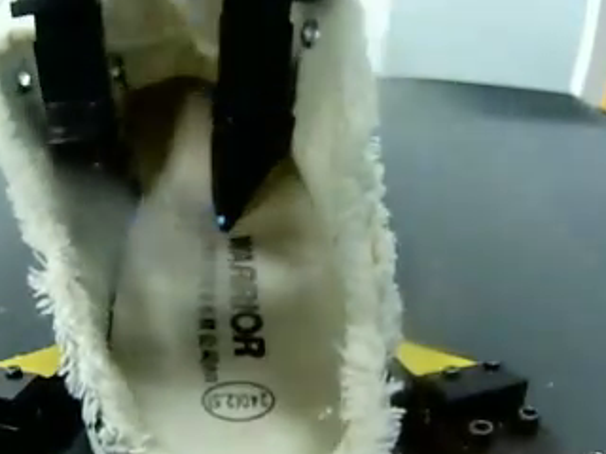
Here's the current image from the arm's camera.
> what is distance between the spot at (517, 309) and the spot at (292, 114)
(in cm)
Around 11.7 cm
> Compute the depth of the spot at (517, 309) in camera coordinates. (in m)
Around 0.145 m
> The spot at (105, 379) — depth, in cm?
Around 7.1 cm
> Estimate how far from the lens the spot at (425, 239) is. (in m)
Around 0.174 m
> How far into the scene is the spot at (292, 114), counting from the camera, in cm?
Around 12.0 cm
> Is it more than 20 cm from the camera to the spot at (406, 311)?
Nope
